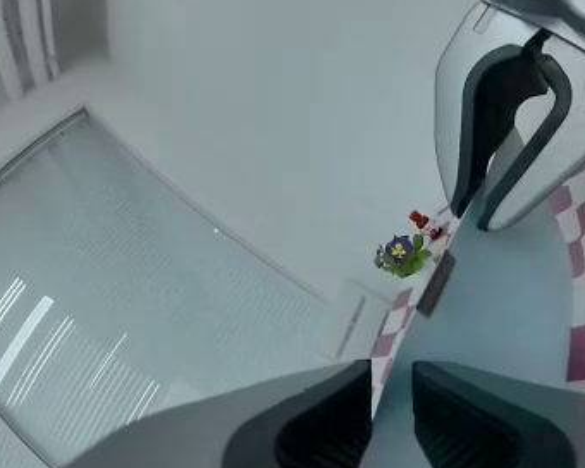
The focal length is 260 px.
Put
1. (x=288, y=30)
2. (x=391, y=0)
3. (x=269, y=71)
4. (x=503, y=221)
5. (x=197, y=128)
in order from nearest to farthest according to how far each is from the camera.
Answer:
(x=503, y=221) → (x=391, y=0) → (x=288, y=30) → (x=269, y=71) → (x=197, y=128)

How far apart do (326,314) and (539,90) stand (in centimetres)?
104.5

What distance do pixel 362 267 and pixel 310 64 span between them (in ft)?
2.71

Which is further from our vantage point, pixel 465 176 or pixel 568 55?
pixel 465 176

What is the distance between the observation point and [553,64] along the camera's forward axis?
5.9cm

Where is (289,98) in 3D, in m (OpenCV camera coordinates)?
(-0.028, -0.426, 0.799)

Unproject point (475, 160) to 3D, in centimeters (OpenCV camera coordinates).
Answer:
(9.2, -4.0, 10.9)

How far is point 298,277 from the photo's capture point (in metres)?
1.10

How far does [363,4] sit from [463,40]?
60.5 cm

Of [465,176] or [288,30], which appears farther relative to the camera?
[288,30]

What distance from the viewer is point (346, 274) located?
1179 mm

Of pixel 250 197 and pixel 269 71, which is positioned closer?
pixel 269 71

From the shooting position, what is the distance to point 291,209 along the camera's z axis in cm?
113.5

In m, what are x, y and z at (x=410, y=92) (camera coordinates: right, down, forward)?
(0.273, -0.368, 0.560)

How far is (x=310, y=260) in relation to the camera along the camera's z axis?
45.01 inches

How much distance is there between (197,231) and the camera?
43.31 inches

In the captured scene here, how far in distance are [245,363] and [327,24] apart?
3.541 feet

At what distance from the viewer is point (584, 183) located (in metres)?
0.23

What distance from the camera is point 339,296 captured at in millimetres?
1063

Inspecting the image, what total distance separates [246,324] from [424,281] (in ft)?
2.26

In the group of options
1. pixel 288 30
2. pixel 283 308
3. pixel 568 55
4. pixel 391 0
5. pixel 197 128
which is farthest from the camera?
pixel 197 128

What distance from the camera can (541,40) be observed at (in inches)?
2.38

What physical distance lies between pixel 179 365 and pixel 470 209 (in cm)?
100.6
